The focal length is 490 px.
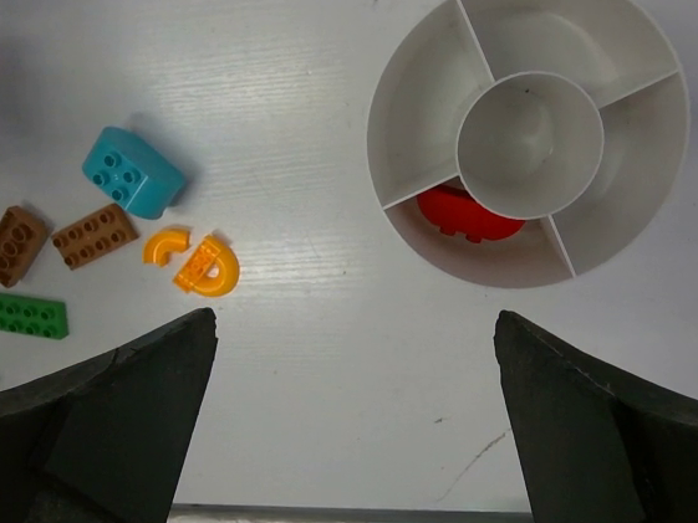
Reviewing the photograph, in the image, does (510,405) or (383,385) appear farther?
(383,385)

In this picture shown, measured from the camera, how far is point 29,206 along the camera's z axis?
395mm

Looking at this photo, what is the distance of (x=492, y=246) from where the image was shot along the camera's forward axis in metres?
0.281

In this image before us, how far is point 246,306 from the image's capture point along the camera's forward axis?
15.28 inches

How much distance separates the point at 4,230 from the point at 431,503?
416 mm

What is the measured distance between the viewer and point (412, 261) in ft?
1.158

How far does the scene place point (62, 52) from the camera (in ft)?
1.156

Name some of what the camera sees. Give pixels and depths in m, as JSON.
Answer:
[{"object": "divided bowl", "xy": [413, 128], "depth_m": 0.300}, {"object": "brick", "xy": [463, 211], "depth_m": 0.275}]

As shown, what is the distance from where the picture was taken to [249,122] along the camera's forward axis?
1.127 feet

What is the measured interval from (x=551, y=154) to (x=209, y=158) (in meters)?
0.232

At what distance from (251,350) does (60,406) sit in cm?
32.5

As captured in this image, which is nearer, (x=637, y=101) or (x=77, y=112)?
(x=637, y=101)

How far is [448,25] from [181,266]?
10.26 inches

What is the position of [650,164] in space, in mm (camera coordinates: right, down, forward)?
(154, -50, 241)

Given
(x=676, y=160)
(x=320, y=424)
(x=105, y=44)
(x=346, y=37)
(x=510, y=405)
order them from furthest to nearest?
1. (x=320, y=424)
2. (x=105, y=44)
3. (x=346, y=37)
4. (x=676, y=160)
5. (x=510, y=405)

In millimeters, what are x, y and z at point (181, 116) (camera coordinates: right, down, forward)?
(-119, -103, 351)

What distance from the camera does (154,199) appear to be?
34.0 centimetres

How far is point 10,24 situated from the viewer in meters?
0.353
